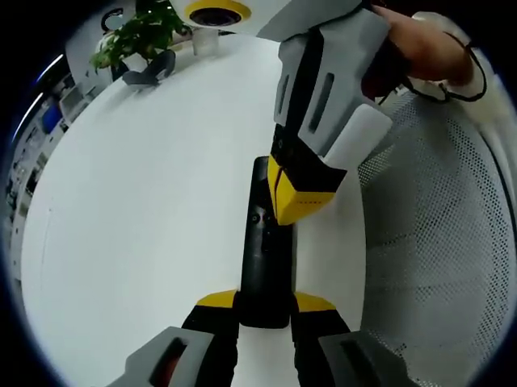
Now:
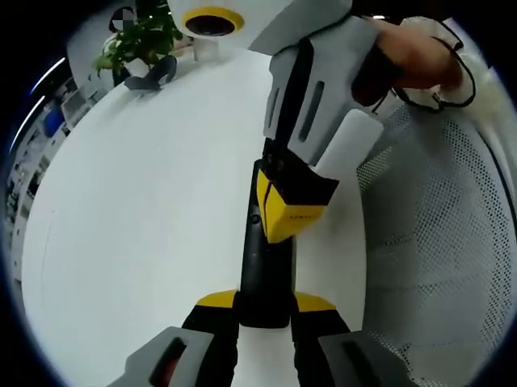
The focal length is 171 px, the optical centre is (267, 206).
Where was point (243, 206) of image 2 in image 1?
[243, 205]
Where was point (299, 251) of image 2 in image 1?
[299, 251]
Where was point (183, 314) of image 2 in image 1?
[184, 313]
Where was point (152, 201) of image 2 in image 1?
[150, 199]
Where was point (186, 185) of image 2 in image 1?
[185, 183]
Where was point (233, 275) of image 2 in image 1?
[233, 275]
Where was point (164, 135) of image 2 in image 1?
[162, 131]
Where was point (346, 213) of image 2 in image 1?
[347, 212]
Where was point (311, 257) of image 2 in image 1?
[311, 257]
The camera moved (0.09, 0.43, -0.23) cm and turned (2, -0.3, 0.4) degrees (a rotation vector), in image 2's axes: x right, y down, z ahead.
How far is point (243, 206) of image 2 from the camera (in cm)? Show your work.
Match in image 1: (243, 205)
Lens distortion: small
With the camera's turn undone = (243, 205) rotated by (-2, 0.3, -0.4) degrees = (244, 211)
Parallax in y = 211 - 206 = 5 px, too small to triangulate
Estimated depth ~ 15.9 cm
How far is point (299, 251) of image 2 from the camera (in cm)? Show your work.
Match in image 1: (299, 251)
Lens distortion: small
With the camera's turn undone = (299, 251) rotated by (-2, 0.3, -0.4) degrees = (301, 257)
Parallax in y = 257 - 251 = 6 px, too small to triangulate
Estimated depth ~ 14.1 cm
